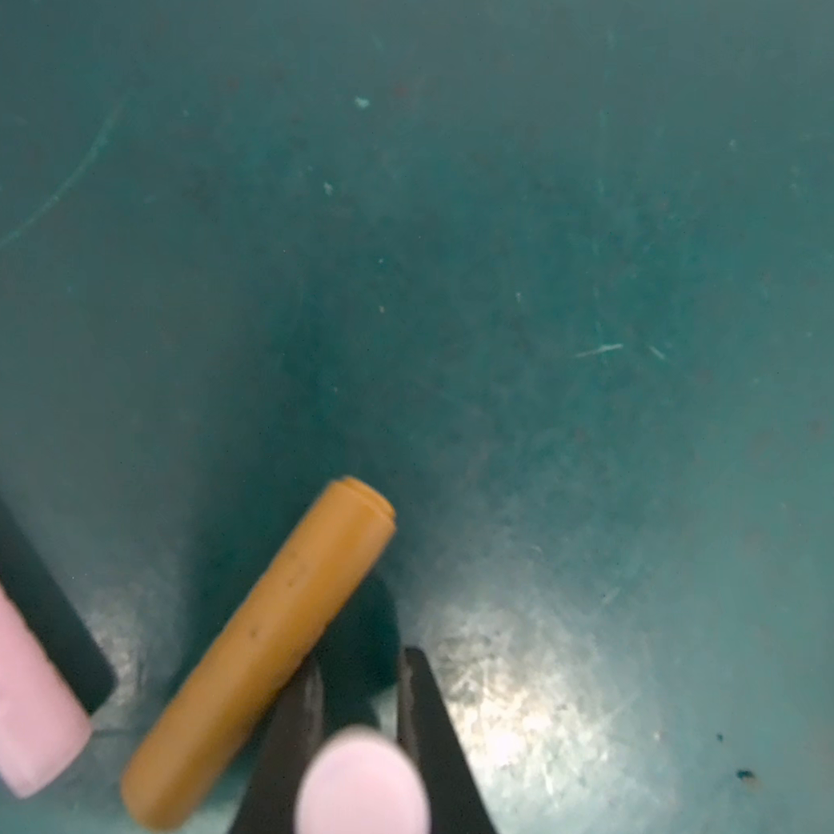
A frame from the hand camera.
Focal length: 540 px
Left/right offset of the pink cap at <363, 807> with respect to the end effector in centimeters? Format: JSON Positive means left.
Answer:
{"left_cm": -0.2}
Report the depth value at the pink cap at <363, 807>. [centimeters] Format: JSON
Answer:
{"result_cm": 6.1}
